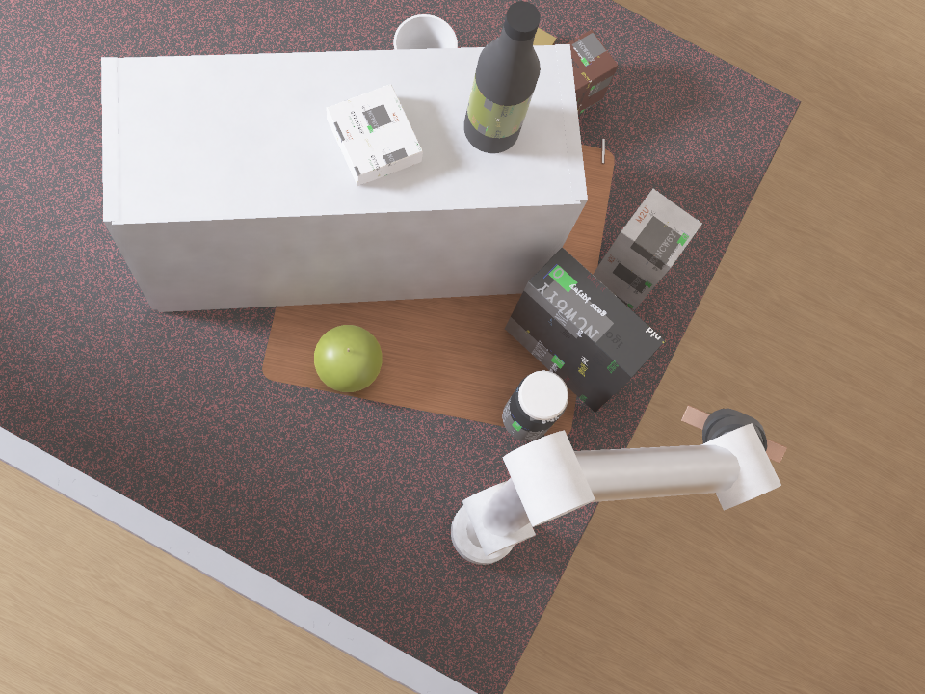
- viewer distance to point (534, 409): 5ft.
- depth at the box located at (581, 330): 4ft.
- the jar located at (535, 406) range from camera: 5ft.
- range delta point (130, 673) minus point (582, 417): 2ft.
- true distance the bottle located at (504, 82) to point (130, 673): 5ft.
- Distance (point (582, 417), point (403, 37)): 2ft.
